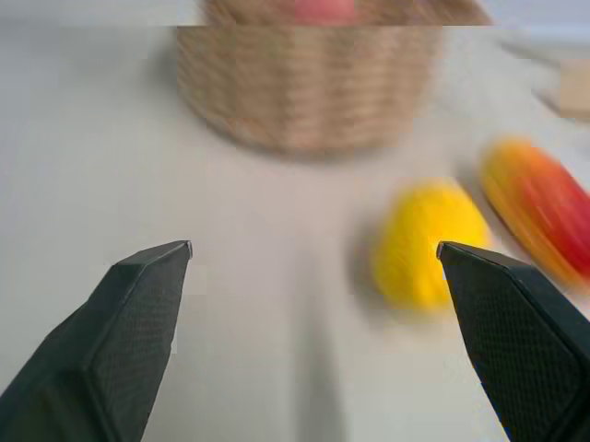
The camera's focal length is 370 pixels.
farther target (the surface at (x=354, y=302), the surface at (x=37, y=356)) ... The surface at (x=354, y=302).
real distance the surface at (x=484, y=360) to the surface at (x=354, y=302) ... 0.114 metres.
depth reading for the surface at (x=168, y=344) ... 0.084 metres.
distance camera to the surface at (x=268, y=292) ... 0.191 metres.
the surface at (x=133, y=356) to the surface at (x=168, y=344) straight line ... 0.019 metres.
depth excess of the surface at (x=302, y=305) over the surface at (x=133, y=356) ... 0.122 metres.
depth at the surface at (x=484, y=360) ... 0.078 metres.
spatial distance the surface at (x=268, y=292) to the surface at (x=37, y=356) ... 0.139 metres.
